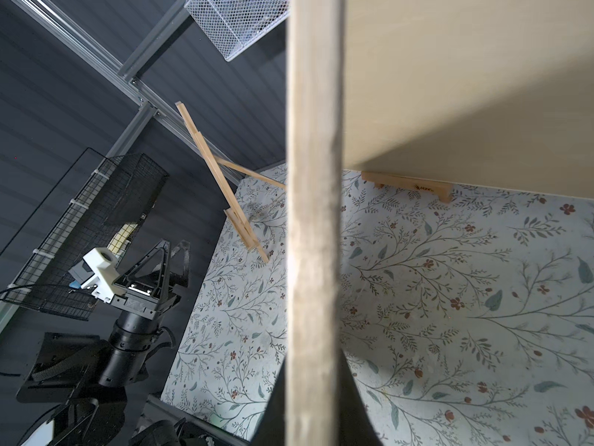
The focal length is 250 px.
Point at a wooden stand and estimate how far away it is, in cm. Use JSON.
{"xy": [439, 188], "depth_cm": 44.9}
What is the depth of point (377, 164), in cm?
52.9
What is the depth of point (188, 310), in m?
0.819
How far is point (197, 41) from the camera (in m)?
0.615
